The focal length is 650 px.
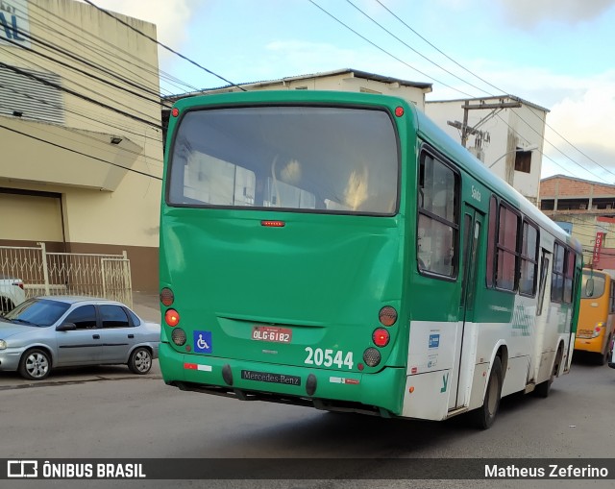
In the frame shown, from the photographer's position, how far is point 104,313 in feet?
40.4

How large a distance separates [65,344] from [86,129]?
41.6 ft

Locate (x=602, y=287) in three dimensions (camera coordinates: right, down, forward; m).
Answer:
(8.95, 1.31, 19.78)

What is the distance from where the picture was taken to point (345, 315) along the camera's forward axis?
18.2ft

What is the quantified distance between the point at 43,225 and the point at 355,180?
19033 millimetres

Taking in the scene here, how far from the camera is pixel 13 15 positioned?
20.3 m

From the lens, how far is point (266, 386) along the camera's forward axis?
18.7 ft

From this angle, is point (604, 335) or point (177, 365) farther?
point (604, 335)

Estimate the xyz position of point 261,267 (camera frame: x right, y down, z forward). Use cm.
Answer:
(-41, 21, 584)

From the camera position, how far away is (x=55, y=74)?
21.8m

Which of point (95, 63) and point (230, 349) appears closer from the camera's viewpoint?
point (230, 349)

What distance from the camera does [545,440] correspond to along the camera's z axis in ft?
27.2

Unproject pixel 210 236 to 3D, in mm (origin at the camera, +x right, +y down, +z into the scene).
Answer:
(-893, -71, 6035)

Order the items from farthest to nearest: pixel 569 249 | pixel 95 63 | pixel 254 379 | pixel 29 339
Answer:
1. pixel 95 63
2. pixel 569 249
3. pixel 29 339
4. pixel 254 379

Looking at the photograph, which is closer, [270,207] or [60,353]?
[270,207]

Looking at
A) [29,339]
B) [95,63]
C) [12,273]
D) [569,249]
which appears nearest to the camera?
[29,339]

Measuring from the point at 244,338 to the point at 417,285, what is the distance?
5.28 ft

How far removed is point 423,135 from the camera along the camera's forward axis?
19.3 ft

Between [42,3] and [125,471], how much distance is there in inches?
763

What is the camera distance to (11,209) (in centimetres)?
2147

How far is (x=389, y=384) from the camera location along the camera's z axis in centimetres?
541

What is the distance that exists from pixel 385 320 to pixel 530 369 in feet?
21.0

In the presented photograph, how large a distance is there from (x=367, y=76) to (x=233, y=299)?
29583mm
